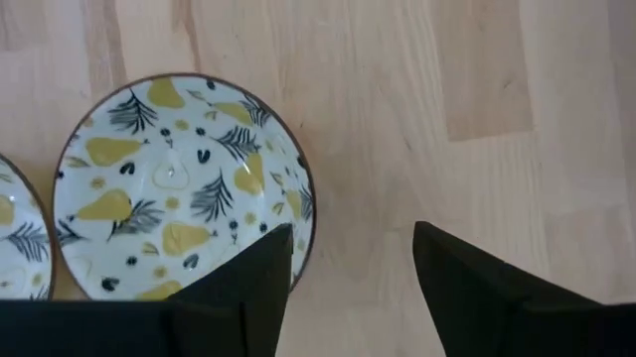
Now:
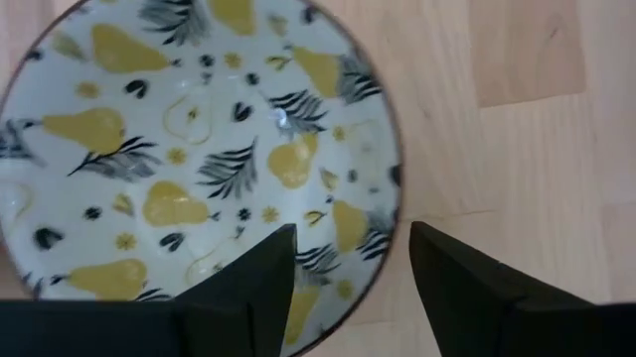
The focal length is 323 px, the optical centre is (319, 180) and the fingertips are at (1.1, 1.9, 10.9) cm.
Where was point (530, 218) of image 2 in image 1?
[490, 226]
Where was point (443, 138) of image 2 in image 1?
[422, 164]
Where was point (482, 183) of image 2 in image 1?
[453, 199]
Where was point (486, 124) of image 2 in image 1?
[455, 154]
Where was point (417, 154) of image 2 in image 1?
[402, 175]
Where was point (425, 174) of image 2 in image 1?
[410, 191]
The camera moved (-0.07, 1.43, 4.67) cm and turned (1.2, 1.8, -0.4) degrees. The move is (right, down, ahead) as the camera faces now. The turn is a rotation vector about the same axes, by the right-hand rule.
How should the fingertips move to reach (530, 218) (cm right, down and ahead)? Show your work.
In image 1: (490, 226)
Lens distortion: small
With the camera's turn undone = (490, 226) rotated by (-1.2, -1.8, 0.4) degrees = (477, 233)
Shift in x = 477 - 530 = -53 px
Pixels from centre = 477 - 319 = 158 px
Depth = (focal length * move right - pixels from centre * move ahead) / shift = (323 * (-0.07) - 158 * 4.67) / (-53) = (-22.61 - 737.86) / (-53) = -760.47 / (-53) = 14.3 cm
Right of the camera = (x - centre x) * depth / focal length = (530 - 319) * 14.3 / 323 = 9.3 cm
Down from the camera = (y - centre y) * depth / focal length = (218 - 180) * 14.3 / 323 = 1.7 cm
Offset = (right, down, depth) - fingertips = (9.3, 1.7, 14.3) - (1.1, 1.9, 10.9) = (8.2, -0.2, 3.4) cm
Would the fingertips close on that exact spot? no
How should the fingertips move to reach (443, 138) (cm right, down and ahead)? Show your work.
In image 1: (422, 164)
Lens distortion: small
With the camera's turn undone = (422, 164) rotated by (-1.2, -1.8, 0.4) degrees = (411, 172)
Shift in y = 172 - 138 = 34 px
Pixels from centre = 172 - 180 = -8 px
Depth = (focal length * move down - pixels from centre * move ahead) / shift = (323 * 1.43 - (-8) * 4.67) / 34 = (461.89 - (-37.36)) / 34 = 499.25 / 34 = 14.7 cm
Right of the camera = (x - centre x) * depth / focal length = (443 - 319) * 14.7 / 323 = 5.6 cm
Down from the camera = (y - centre y) * depth / focal length = (138 - 180) * 14.7 / 323 = -1.9 cm
Offset = (right, down, depth) - fingertips = (5.6, -1.9, 14.7) - (1.1, 1.9, 10.9) = (4.5, -3.8, 3.8) cm
Would the fingertips close on that exact spot? no
